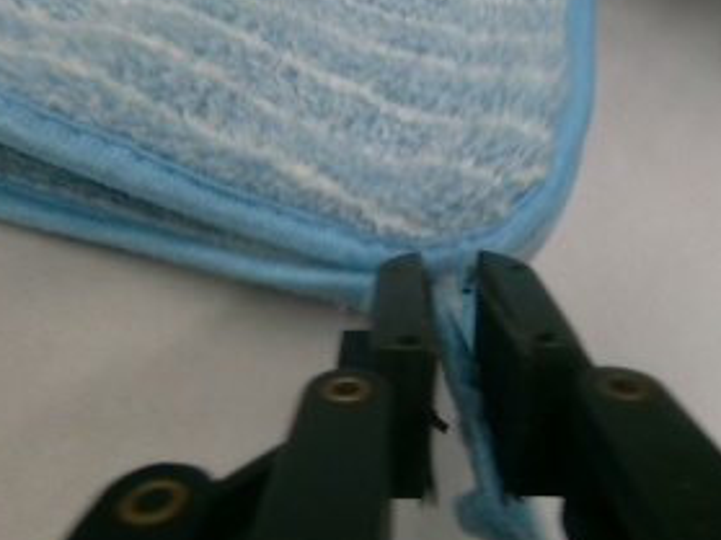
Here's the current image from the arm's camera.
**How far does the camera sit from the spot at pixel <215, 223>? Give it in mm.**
100 millimetres

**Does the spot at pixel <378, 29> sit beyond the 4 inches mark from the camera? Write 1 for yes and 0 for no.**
1

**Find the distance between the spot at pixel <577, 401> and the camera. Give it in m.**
0.067 metres

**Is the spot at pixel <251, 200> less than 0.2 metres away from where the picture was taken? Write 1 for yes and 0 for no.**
1

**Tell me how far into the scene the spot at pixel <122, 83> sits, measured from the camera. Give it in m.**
0.111 metres

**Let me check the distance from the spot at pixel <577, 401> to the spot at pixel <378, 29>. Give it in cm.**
11.7 centimetres

